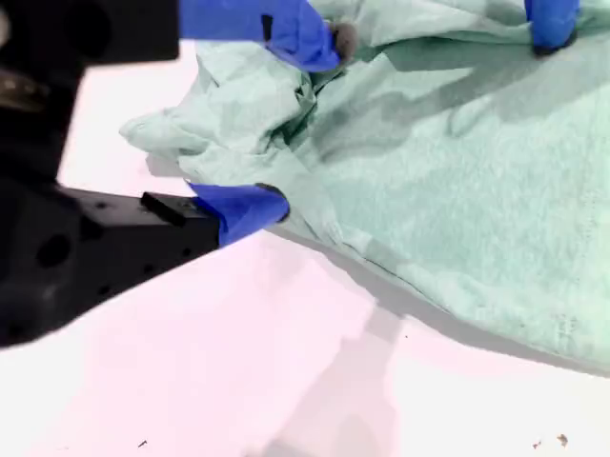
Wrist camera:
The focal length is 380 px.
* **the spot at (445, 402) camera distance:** 0.112 m
